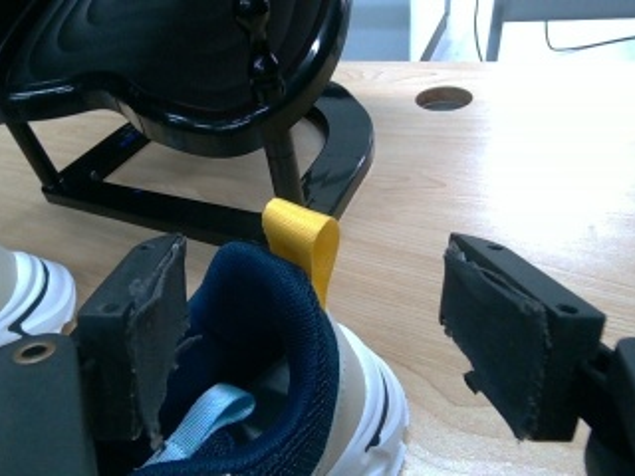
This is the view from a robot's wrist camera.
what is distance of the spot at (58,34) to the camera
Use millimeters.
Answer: 309 mm
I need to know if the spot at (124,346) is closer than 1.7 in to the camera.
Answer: nope
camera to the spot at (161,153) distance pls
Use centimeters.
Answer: 40.3 cm
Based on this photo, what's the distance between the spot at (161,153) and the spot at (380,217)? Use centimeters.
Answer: 22.9 cm
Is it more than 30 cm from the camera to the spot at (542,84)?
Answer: yep
